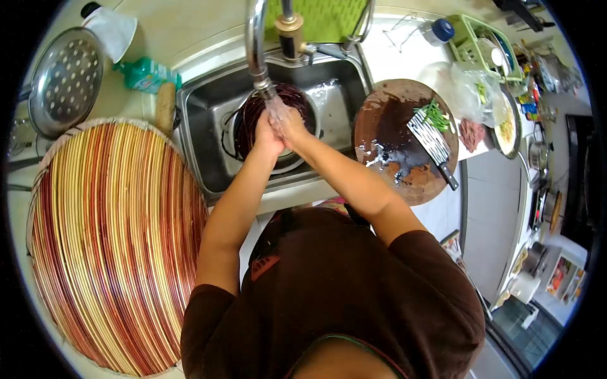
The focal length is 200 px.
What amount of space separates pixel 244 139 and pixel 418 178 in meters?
0.584

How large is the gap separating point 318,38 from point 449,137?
1.675 ft

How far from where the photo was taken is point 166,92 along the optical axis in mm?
411

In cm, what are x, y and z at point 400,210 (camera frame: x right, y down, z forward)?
(16.1, 5.2, 29.3)

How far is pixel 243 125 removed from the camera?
25.12 inches

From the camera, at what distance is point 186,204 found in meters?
0.462

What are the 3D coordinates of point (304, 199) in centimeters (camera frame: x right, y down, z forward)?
(0.0, 5.9, 55.8)

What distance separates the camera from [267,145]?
0.408m

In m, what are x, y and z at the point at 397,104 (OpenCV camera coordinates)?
(0.265, -0.214, 0.480)

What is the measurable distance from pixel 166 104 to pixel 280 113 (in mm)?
346

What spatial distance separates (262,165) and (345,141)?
42.1 centimetres

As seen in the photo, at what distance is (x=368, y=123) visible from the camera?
0.488 m

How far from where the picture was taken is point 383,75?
508 millimetres

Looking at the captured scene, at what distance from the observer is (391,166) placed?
510mm

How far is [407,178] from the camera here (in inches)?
20.31

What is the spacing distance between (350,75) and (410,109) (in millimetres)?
291

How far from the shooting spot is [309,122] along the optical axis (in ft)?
2.163
